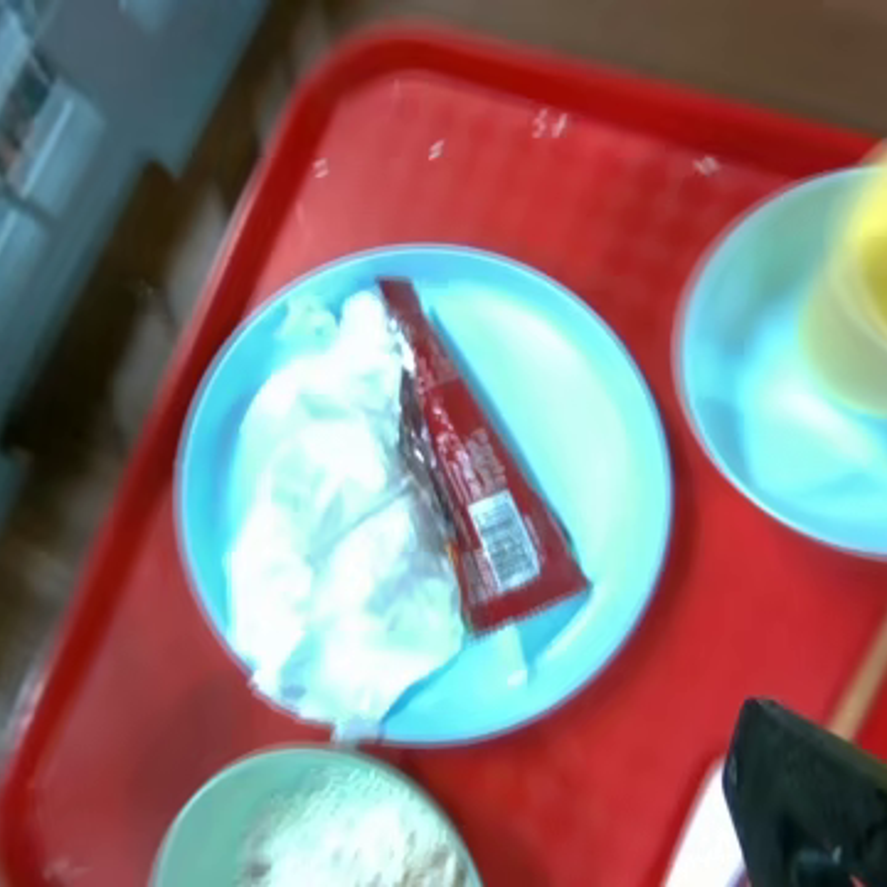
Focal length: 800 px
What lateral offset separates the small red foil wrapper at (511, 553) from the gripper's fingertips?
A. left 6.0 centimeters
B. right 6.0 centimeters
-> B
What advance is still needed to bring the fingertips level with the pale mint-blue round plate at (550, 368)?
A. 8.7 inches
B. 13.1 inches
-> A
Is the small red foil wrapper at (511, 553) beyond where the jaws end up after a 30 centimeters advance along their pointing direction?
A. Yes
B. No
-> B
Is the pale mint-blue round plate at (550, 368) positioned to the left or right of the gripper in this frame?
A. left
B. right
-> B
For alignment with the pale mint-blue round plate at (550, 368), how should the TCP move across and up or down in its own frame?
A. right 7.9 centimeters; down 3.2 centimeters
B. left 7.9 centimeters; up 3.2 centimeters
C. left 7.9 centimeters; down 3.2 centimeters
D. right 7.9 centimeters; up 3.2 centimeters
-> A
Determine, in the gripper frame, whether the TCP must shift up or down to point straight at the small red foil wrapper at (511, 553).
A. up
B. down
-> B
